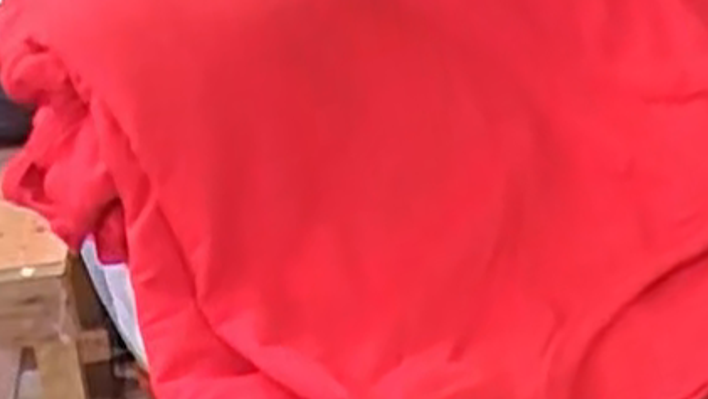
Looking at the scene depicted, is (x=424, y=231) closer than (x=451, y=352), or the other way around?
(x=451, y=352)

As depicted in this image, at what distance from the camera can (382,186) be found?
0.625 m

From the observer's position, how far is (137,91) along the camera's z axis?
596mm

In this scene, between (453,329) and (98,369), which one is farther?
(98,369)

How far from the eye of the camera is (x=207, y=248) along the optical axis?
1.897ft

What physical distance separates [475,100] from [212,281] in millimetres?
174

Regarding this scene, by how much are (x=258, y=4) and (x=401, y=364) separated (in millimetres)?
225

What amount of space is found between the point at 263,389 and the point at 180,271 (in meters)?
0.073

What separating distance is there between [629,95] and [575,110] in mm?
30

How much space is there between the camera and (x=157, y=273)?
577mm

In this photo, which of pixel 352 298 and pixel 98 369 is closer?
pixel 352 298

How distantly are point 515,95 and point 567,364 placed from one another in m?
0.166

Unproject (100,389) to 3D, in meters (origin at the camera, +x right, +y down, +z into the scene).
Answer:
(-0.338, 0.253, 1.652)

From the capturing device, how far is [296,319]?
575 millimetres

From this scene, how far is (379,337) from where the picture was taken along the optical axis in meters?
0.568

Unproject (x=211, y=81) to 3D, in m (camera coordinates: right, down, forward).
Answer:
(-0.071, -0.058, 0.620)

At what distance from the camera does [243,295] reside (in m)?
0.580

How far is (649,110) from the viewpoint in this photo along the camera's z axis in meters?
0.662

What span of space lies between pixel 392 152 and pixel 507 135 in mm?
60

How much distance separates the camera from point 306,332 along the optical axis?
1.868 ft

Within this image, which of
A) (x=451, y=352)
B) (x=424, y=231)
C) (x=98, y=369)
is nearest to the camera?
(x=451, y=352)

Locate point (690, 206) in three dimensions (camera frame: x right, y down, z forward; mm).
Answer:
(162, 3, 628)

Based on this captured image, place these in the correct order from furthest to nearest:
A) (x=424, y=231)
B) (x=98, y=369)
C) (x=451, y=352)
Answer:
(x=98, y=369)
(x=424, y=231)
(x=451, y=352)
